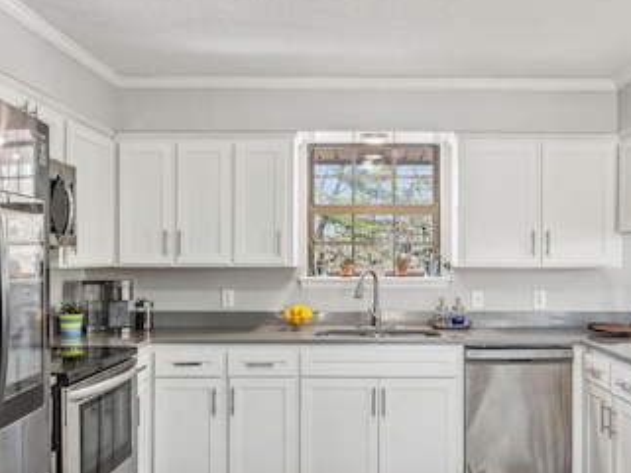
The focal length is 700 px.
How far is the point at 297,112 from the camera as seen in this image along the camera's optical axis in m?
4.44

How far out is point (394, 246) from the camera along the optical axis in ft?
15.1

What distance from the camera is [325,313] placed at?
448cm

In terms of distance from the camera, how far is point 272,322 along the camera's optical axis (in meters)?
4.51

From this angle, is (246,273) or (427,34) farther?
(246,273)

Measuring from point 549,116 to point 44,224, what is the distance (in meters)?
3.21

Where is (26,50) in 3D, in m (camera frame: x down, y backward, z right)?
(-0.86, -3.41, -1.32)

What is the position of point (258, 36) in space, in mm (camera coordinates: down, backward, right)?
(-1017, -3663, -280)

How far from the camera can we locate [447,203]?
15.0ft

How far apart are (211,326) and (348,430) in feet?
3.93

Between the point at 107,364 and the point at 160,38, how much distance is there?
1.72 m

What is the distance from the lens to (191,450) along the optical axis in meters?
3.85

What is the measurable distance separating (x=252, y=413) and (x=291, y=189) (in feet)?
4.46

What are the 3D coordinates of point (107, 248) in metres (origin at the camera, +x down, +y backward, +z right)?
(0.08, -4.18, -1.20)

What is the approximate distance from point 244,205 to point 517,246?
170 cm

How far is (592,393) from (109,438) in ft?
7.94

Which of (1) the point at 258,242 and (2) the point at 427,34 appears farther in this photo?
(1) the point at 258,242

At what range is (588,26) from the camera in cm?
335

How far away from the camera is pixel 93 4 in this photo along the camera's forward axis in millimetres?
3296

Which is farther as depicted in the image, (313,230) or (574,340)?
(313,230)

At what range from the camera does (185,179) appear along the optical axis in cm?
436
